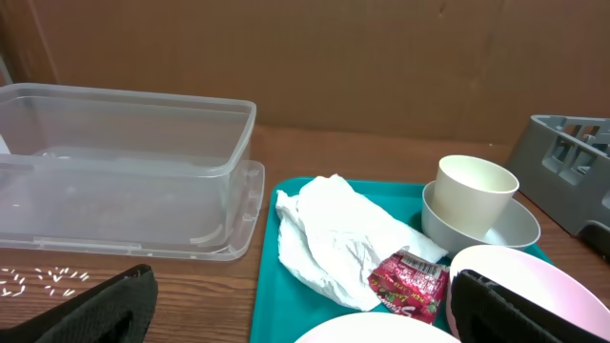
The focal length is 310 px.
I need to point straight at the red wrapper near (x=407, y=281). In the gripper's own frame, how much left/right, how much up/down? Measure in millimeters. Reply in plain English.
In the gripper's own frame, pointing the fingers straight at the red wrapper near (x=407, y=281) calls for a shift of 87 mm to the right and 129 mm down.

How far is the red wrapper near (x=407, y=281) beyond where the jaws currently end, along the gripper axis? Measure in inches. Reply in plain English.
Along the gripper's pointing direction, the red wrapper near (x=407, y=281) lies ahead of the fingertips by 5.0 in.

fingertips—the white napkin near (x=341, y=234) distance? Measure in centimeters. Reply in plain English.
Right now, the white napkin near (x=341, y=234) is 21.9 cm from the gripper tips.

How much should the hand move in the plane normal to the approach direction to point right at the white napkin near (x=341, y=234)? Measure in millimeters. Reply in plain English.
The sideways and vertical offset from the gripper's axis to the white napkin near (x=341, y=234) is 35 mm to the right and 120 mm down.

